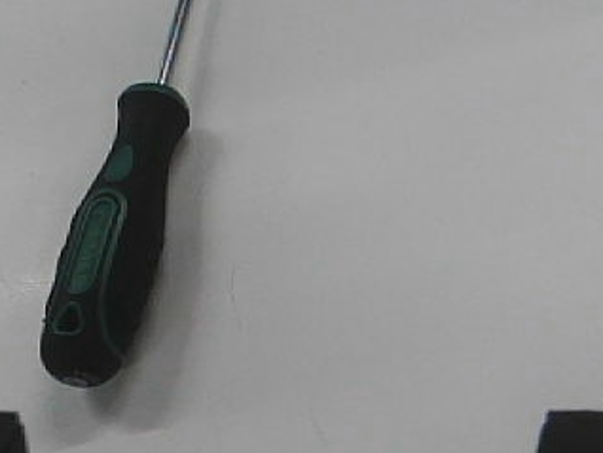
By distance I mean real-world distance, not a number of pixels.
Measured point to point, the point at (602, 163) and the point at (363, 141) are 7.8cm apart.
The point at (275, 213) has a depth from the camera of 31.6cm.
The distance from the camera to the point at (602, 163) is 30.0cm.
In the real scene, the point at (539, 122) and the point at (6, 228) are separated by 19.0cm, point to point.
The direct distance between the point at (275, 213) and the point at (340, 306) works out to 4.3cm.
